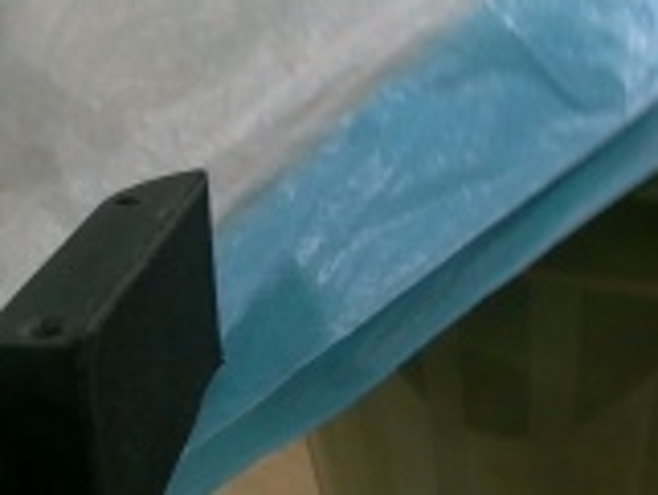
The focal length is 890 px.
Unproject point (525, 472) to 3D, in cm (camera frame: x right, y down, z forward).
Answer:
(3.7, 4.2, 16.9)

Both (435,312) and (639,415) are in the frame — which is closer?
(435,312)

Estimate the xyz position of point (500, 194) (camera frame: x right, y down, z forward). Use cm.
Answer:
(2.2, -0.7, 11.2)

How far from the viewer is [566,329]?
0.483 feet

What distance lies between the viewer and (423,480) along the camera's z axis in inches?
7.33

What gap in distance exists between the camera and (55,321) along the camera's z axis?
0.07 m

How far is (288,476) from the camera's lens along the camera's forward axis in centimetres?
32.4

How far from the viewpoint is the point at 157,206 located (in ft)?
0.30

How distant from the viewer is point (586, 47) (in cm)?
12.5

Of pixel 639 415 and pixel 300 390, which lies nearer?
pixel 300 390

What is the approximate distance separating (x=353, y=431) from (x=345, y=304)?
8.6 cm

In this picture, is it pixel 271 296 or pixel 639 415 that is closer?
pixel 271 296

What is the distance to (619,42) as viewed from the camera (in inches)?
4.90

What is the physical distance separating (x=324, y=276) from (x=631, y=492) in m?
0.08

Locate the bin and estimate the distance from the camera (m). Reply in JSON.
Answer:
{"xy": [619, 488], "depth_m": 0.164}

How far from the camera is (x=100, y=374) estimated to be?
7.2 centimetres

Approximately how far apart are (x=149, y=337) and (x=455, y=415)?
0.10 metres
